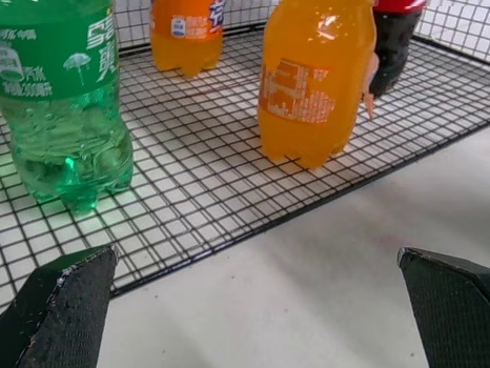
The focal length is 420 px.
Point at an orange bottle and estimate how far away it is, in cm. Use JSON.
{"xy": [320, 33], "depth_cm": 21.2}
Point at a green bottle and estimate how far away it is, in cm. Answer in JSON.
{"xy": [39, 27], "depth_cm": 16.2}
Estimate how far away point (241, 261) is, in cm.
20.1
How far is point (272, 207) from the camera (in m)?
0.234
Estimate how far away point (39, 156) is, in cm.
20.4
